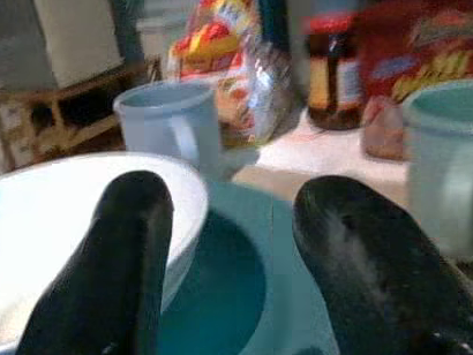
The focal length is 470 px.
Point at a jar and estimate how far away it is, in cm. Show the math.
Position in the image: (333, 100)
Endpoints: (332, 13), (335, 129)
Apparent span = sqrt((335 - 332)^2 + (129 - 13)^2) = 116 px
True span: about 10.4 cm
Depth = focal length * true span / apparent span = 470 * 10.4 / 116 = 42.1 cm
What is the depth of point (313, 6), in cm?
44.9
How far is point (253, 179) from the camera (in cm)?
37.8
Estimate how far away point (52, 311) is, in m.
0.06
